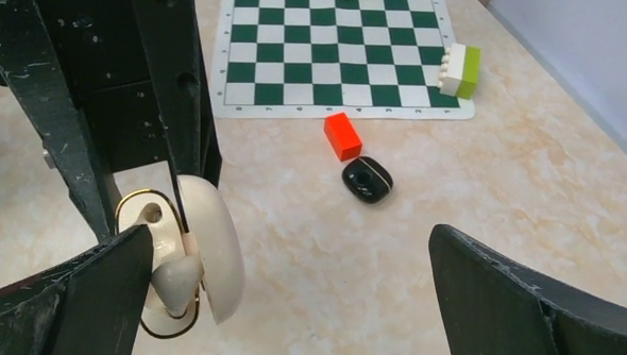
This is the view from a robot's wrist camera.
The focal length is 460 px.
Prompt: What distance separates the orange-red block located at (x=343, y=136) from the camera? Answer in inches. Round it.
Response: Depth: 21 inches.

Prompt: The point at (x=286, y=351) closer than the black glossy charging case located at (x=367, y=180)? (yes/no)
Response: yes

Prompt: Of the point at (x=436, y=209) and the point at (x=554, y=89), which lies nearer to the camera?
Response: The point at (x=436, y=209) is the nearer one.

